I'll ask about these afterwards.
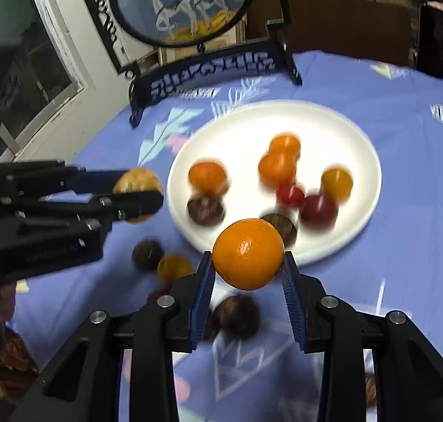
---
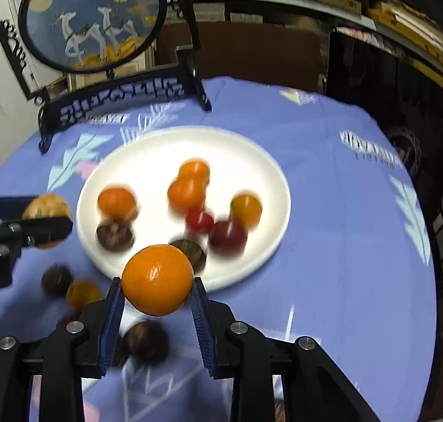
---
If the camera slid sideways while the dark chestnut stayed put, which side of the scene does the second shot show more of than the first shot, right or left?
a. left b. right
b
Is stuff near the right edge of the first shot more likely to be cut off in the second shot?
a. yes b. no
b
